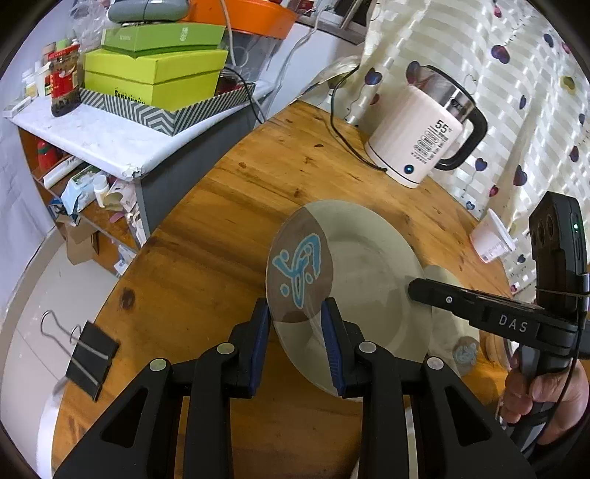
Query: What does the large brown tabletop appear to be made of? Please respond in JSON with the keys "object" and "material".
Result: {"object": "tabletop", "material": "wood"}
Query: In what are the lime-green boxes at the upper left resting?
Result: The lime-green boxes are resting in a tray with a black-and-white zigzag pattern.
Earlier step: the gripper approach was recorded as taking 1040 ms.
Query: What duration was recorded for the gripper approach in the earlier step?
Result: The recorded duration of the gripper approach was 1040 ms.
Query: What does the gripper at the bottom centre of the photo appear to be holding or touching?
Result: A pale plate with a brown section
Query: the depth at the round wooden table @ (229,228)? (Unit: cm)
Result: Around 19.5 centimetres.
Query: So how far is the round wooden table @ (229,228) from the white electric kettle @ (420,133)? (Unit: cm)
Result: Looks like 35.6 centimetres.
